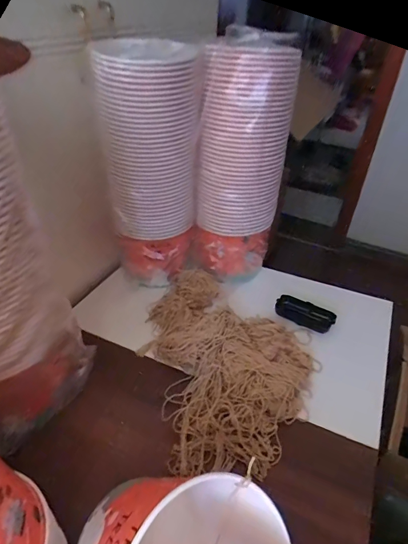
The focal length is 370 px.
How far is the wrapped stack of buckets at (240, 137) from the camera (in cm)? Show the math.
Edge pixels: (258, 30), (223, 276)
Actual size: about 46.2 cm
Apparent size = sqrt((258 - 223)^2 + (276 - 30)^2) = 248 px
Depth = focal length * actual size / apparent size = 370 * 46.2 / 248 = 68.9 cm
